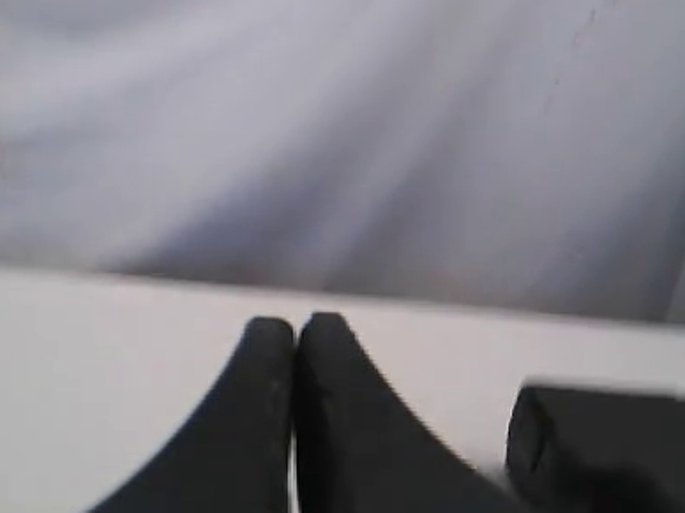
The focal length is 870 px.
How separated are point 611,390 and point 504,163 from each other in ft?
1.343

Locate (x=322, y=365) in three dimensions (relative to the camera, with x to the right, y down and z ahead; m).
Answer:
(-0.002, 0.012, 0.100)

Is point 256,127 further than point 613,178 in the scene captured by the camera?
No

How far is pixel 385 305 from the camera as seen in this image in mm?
743

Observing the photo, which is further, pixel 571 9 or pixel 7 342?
pixel 571 9

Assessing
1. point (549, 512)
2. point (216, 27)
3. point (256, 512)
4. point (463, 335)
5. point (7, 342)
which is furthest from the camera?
point (216, 27)

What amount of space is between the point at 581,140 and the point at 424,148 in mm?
164

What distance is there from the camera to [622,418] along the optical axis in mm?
504

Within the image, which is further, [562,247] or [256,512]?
[562,247]

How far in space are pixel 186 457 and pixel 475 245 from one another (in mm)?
874

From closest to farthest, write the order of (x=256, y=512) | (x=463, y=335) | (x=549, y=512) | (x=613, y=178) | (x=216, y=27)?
(x=256, y=512), (x=549, y=512), (x=463, y=335), (x=216, y=27), (x=613, y=178)

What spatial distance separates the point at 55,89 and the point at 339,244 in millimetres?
327

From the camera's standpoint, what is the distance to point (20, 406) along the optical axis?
54.5cm

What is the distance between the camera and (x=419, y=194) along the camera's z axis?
90.8 cm

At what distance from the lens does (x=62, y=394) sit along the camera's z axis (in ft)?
1.848

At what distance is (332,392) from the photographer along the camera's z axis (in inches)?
3.72

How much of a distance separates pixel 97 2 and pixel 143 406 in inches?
16.46

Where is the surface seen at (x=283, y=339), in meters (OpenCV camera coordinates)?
(-0.007, 0.010, 0.108)

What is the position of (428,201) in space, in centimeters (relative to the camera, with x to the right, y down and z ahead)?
(8.9, -5.8, 91.3)

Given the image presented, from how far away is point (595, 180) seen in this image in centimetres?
92.6

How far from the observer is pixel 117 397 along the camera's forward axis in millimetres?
567

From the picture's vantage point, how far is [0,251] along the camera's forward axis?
2.894ft

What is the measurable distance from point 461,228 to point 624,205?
172 millimetres
